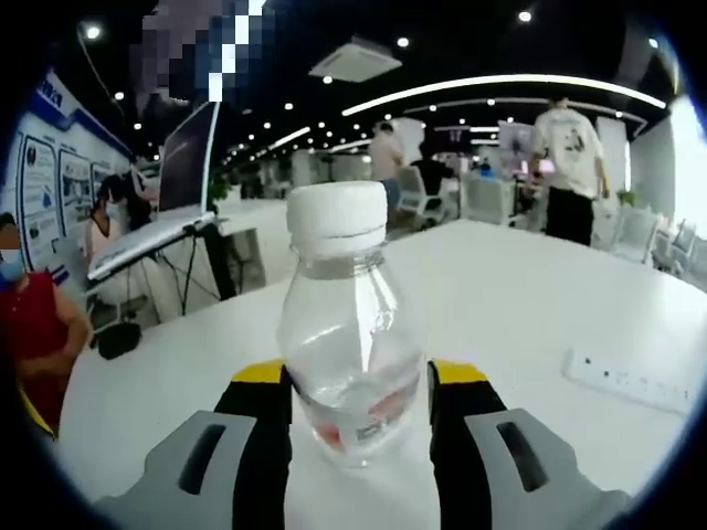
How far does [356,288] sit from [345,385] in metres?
0.04

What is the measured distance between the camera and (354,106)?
391.8 cm

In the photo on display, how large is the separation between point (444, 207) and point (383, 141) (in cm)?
120.7

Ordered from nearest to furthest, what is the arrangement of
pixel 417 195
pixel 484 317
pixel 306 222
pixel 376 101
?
pixel 306 222 < pixel 484 317 < pixel 417 195 < pixel 376 101

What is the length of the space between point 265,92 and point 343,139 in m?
1.89

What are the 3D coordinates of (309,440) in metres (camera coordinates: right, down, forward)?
(-0.037, 0.139, 0.140)

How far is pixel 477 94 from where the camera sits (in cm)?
327.8

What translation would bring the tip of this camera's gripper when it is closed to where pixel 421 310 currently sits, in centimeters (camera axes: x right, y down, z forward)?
(7.4, 1.2, 17.5)

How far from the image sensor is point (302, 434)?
14.5 cm

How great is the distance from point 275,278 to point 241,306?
149.5 centimetres

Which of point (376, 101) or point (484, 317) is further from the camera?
point (376, 101)

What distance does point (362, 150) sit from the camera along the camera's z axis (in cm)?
444.2

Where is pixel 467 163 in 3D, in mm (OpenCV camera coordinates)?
(1457, -1286, 2686)

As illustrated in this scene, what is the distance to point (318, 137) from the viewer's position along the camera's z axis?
4187 millimetres

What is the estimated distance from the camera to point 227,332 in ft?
0.90

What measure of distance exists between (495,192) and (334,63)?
2428mm

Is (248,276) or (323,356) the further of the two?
(248,276)

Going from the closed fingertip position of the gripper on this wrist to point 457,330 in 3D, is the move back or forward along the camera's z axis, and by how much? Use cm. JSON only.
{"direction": "forward", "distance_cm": 12.6}

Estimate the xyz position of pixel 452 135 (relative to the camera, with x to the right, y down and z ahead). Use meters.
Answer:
(1.272, -1.694, 2.658)

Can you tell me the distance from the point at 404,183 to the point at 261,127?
310.5cm

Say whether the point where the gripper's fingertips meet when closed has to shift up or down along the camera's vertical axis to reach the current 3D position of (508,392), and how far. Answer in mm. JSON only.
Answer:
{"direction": "down", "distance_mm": 65}

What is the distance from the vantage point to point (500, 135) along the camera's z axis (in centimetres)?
211.8

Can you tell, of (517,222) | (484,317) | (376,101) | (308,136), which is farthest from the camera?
(308,136)

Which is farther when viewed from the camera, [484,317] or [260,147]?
[260,147]

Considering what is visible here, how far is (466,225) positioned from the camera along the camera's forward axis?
74.3cm

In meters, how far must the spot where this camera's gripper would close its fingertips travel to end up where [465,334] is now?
0.17

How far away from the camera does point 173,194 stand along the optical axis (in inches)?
15.85
